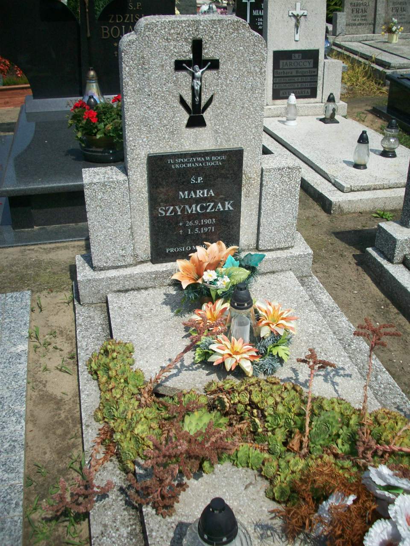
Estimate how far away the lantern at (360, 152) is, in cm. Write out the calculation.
Opposite edges: (362, 130), (362, 169)
True span ≈ 25.2 cm
Span in the image = 169 − 130 = 39 px
Focal length ≈ 580 px
Distance from the camera = focal length × true span / span in the image = 580 × 25.2 / 39 = 374.8 cm
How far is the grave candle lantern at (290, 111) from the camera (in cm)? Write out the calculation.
Opposite edges: (292, 93), (290, 125)
True span ≈ 25.4 cm
Span in the image = √((292 − 290)² + (125 − 93)²) = 32 px
Distance from the camera = focal length × true span / span in the image = 580 × 25.4 / 32 = 460.4 cm
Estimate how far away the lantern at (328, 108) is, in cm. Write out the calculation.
Opposite edges: (330, 92), (333, 123)
True span ≈ 24.6 cm
Span in the image = √((333 − 330)² + (123 − 92)²) = 31 px
Distance from the camera = focal length × true span / span in the image = 580 × 24.6 / 31 = 460.3 cm
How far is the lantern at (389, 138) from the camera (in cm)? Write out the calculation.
Opposite edges: (391, 118), (390, 158)
True span ≈ 27.0 cm
Span in the image = √((391 − 390)² + (158 − 118)²) = 40 px
Distance from the camera = focal length × true span / span in the image = 580 × 27.0 / 40 = 391.5 cm
